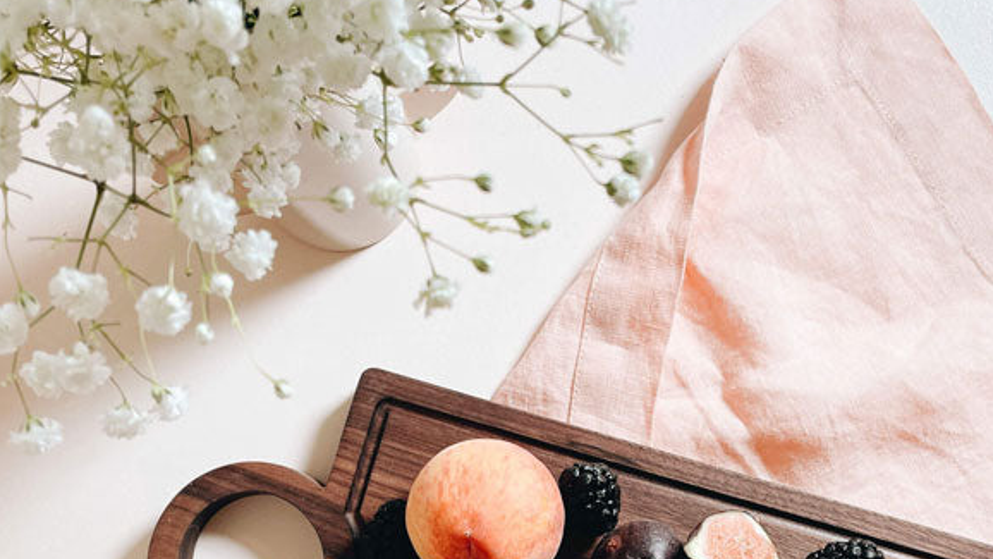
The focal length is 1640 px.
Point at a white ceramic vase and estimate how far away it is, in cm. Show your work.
Position in the image: (356, 179)
Endpoints: (301, 239), (447, 88)
Apparent span = sqrt((447 - 301)^2 + (239 - 88)^2) = 210 px
Physical span: about 7.9 cm
Depth = focal length * physical span / apparent span = 1640 * 7.9 / 210 = 61.7 cm
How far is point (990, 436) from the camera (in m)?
0.645
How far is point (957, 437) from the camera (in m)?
0.645
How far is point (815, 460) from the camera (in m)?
0.645
